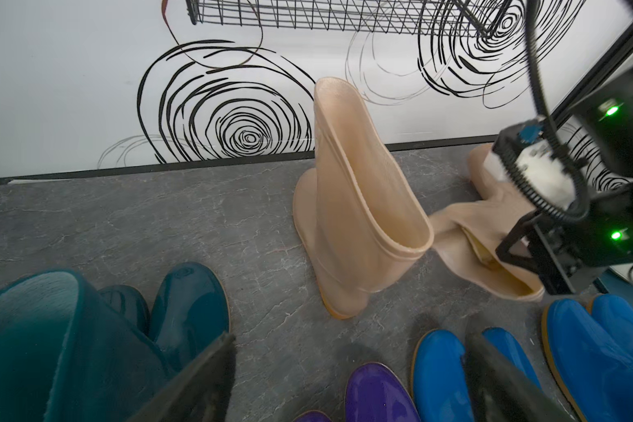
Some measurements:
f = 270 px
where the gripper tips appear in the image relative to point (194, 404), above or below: Above.
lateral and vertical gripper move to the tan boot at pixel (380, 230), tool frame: 19 mm right / 20 mm down.
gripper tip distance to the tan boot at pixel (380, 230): 97 mm.
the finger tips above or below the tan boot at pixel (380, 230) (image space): Below.
